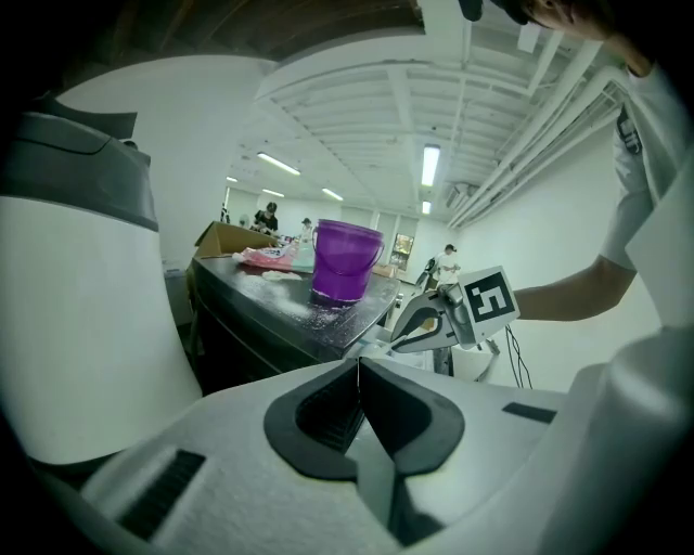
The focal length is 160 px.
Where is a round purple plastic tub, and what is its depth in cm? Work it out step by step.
Pixel: (345, 261)
Edge pixels: (314, 260), (374, 265)
Size in pixels = √((374 − 314)² + (265 − 260)²) = 60 px
Actual size ≈ 13.3 cm
Distance = focal length × actual size / size in pixels = 160 × 13.3 / 60 = 35.5 cm
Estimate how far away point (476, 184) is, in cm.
233.4
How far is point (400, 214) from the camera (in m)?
4.363
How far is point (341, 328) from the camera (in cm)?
24.9
